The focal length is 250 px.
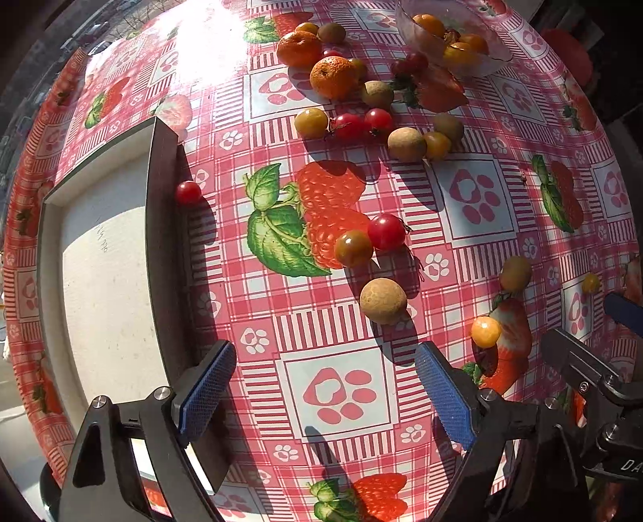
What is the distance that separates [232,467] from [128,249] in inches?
7.66

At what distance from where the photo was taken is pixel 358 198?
154 millimetres

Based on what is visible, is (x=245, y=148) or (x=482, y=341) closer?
(x=482, y=341)

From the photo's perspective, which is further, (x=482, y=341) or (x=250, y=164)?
(x=250, y=164)

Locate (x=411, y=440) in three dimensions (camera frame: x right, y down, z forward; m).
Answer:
(0.065, 0.123, 0.145)

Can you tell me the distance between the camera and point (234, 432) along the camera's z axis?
0.149 meters

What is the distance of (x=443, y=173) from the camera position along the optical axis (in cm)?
15.3

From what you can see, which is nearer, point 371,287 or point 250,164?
point 371,287

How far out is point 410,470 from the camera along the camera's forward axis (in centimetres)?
14.3

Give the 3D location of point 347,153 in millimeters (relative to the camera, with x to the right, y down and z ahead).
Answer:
(16, -82, 155)

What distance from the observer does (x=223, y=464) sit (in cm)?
13.8

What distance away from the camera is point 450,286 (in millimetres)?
149

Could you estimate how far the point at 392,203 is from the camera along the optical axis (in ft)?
0.501

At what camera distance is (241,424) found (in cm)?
14.9

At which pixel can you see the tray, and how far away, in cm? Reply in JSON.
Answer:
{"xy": [160, 249], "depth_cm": 13.2}

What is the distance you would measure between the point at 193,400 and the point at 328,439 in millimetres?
118

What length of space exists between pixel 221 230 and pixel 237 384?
0.344 feet

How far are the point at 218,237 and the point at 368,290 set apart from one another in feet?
0.338
